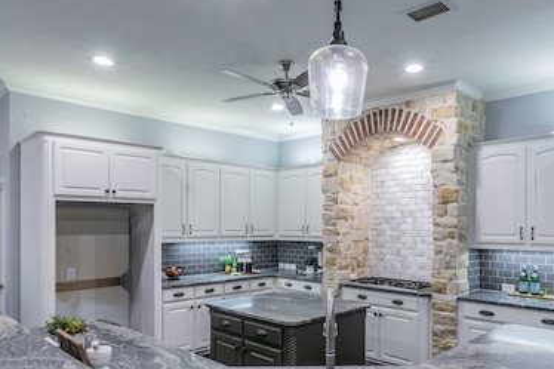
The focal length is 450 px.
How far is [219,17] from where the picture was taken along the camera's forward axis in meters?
3.03

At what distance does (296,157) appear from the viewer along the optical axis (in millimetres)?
6702

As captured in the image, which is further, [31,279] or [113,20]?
[31,279]

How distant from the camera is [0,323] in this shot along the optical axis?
2.60m

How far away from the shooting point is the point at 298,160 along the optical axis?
21.9 ft

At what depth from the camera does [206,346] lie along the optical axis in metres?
5.27

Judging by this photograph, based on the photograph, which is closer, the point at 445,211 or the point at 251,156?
the point at 445,211

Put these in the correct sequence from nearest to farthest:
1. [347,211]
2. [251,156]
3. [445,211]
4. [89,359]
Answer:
[89,359] < [445,211] < [347,211] < [251,156]

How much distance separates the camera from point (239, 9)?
291 centimetres

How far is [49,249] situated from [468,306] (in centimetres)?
380

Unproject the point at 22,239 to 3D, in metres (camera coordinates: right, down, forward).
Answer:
(-2.34, 0.52, 4.40)

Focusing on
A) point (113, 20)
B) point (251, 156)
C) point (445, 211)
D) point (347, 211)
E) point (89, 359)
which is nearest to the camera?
point (89, 359)

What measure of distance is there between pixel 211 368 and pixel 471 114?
3605 millimetres

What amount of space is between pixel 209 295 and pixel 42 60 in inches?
116

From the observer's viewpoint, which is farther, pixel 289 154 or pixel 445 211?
pixel 289 154

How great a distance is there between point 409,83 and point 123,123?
10.6ft

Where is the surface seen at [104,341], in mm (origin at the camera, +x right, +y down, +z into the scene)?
(-926, 859, 2493)

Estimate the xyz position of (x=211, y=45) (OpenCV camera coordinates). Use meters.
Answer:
(-0.48, -1.04, 3.52)

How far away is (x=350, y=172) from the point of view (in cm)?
520

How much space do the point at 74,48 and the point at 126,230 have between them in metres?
2.21

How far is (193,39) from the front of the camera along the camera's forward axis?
3431mm

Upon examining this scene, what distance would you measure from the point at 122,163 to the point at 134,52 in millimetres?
1336

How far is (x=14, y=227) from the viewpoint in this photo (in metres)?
4.60
